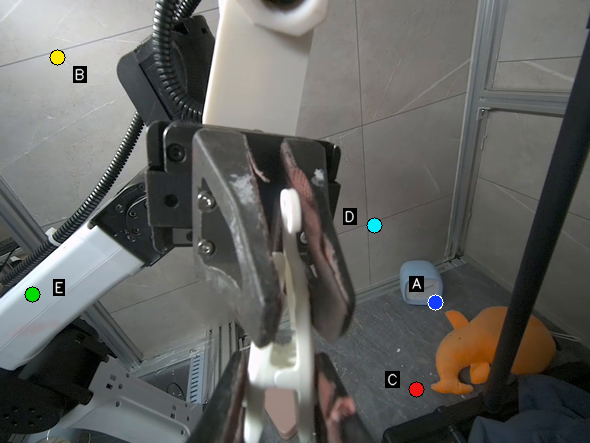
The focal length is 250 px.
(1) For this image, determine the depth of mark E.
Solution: 19 cm
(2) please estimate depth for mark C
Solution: 51 cm
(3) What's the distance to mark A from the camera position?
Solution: 64 cm
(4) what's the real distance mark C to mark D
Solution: 36 cm
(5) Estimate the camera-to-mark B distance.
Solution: 39 cm
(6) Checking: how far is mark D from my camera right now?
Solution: 70 cm
